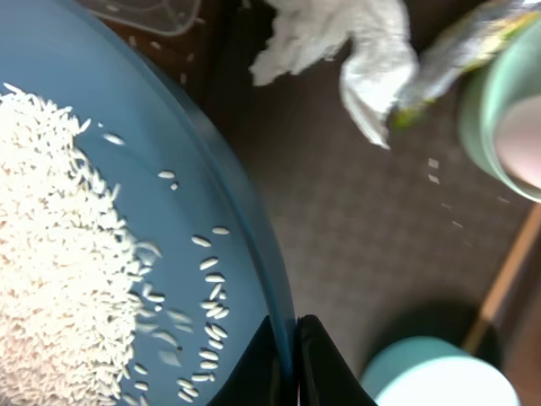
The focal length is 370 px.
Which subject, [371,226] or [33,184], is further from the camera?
[371,226]

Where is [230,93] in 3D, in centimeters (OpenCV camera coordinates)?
(-2.6, -7.2, 24.1)

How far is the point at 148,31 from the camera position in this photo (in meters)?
0.228

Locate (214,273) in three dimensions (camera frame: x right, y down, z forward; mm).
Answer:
(-18, 23, 120)

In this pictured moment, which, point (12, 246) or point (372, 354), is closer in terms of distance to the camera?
point (12, 246)

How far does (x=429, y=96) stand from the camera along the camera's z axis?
20.0cm

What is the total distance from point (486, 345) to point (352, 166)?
19.3 centimetres

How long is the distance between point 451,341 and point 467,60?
218 mm

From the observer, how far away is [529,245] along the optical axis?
277 millimetres

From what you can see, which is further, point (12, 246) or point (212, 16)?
point (212, 16)

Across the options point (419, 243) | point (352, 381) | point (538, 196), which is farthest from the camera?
point (419, 243)

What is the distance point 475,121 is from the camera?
0.226 meters

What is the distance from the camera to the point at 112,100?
0.118 meters

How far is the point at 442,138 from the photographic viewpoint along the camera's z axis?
257 millimetres

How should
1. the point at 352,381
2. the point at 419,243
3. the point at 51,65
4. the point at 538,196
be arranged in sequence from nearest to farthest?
1. the point at 352,381
2. the point at 51,65
3. the point at 538,196
4. the point at 419,243

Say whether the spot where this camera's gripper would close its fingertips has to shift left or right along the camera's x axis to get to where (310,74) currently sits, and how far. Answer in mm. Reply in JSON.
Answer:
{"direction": "right", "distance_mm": 23}

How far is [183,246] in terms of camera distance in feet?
0.403

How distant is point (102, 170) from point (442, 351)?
0.255 m

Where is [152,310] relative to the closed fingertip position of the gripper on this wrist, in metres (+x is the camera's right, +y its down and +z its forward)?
(-0.045, 0.004, 0.037)

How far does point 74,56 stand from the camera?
0.116 metres

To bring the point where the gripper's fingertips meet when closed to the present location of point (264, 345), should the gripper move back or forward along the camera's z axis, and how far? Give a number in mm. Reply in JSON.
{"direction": "back", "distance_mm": 22}

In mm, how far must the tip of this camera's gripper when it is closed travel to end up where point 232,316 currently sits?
30

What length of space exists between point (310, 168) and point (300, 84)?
0.187 feet

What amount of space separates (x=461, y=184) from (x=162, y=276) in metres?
0.229

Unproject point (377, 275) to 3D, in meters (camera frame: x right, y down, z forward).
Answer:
(0.081, 0.055, 0.274)

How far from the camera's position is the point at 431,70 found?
214 millimetres

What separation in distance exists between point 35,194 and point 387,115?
0.685ft
